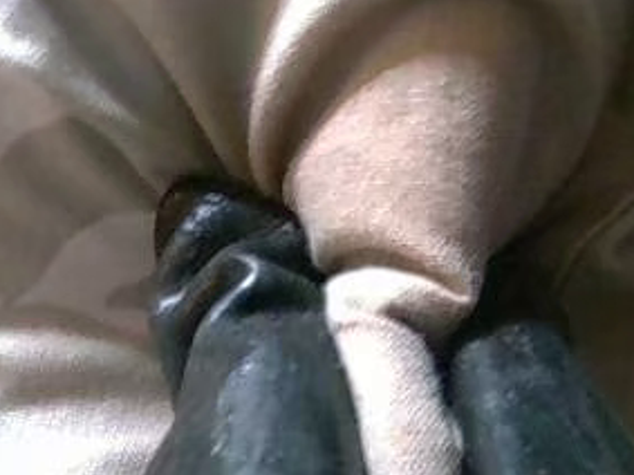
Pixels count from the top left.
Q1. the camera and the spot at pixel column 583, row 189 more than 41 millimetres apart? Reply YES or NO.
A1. YES

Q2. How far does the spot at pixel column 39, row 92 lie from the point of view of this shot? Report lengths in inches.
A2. 3.8 inches

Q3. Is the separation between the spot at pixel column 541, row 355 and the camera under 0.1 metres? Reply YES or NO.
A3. YES

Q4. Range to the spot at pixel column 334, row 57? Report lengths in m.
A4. 0.076 metres

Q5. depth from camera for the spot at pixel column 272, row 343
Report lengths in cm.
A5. 7.1 centimetres

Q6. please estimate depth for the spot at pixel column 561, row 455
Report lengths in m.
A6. 0.063 metres

